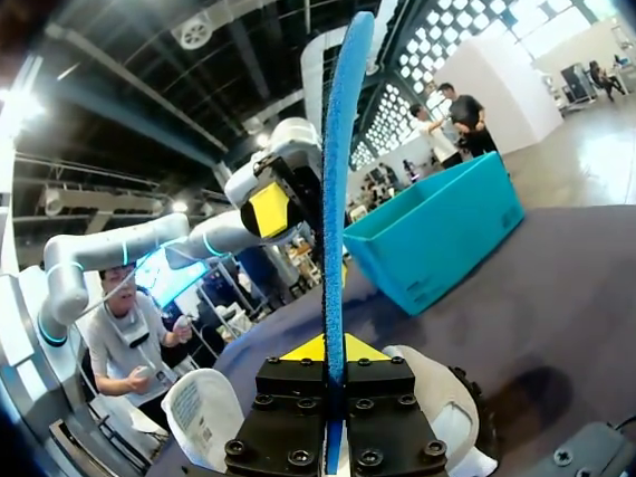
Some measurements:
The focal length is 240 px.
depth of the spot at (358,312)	462mm
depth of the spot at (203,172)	6532mm
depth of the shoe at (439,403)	81mm
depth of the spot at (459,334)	221mm
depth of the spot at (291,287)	3259mm
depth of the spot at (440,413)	77mm
